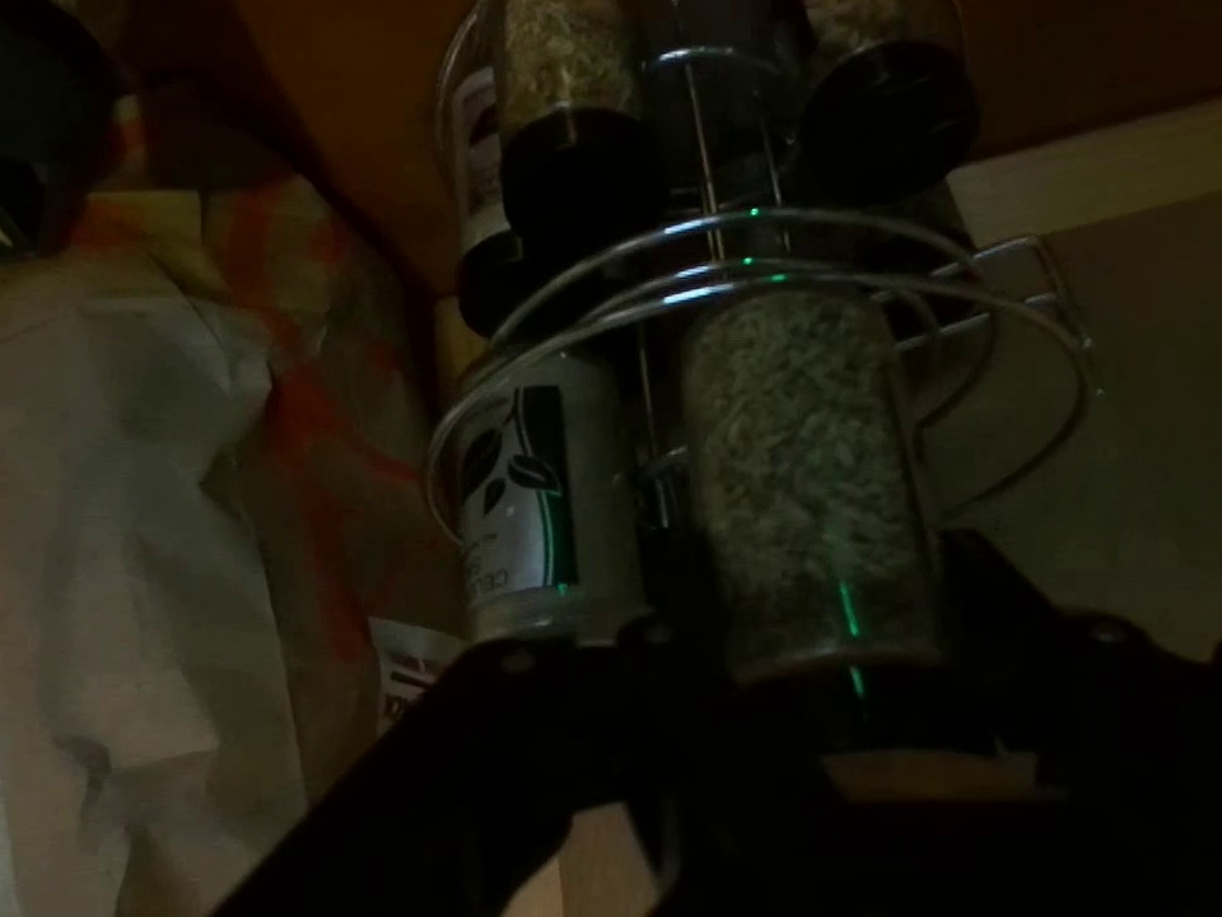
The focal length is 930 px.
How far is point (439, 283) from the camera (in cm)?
43.7
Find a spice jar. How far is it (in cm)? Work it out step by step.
Pixel: (583, 182)
Edge pixels: (502, 129), (643, 121)
Size in the image = sqrt((643 - 502)^2 + (129 - 121)^2) = 141 px
True size: about 3.8 cm
Depth = focal length * true size / size in the image = 930 * 3.8 / 141 = 25.1 cm
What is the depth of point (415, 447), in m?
0.362
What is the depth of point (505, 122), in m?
0.252
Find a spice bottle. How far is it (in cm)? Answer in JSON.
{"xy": [793, 409], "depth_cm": 16.8}
